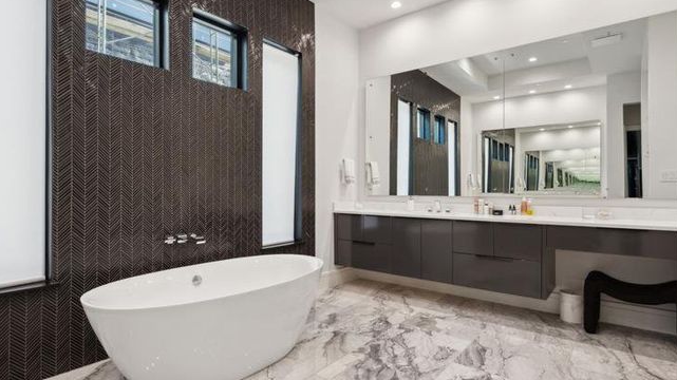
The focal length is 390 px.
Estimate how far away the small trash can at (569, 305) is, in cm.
293.8
